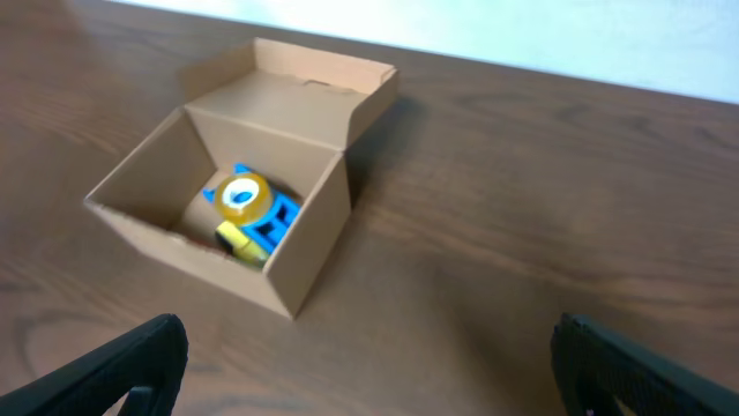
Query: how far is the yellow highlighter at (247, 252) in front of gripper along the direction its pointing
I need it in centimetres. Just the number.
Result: 24.9
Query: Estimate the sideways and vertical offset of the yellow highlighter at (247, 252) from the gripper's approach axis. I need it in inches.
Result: left by 4.7, down by 5.0
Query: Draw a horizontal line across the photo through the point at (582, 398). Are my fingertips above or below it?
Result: above
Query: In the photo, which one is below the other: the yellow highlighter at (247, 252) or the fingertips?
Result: the fingertips
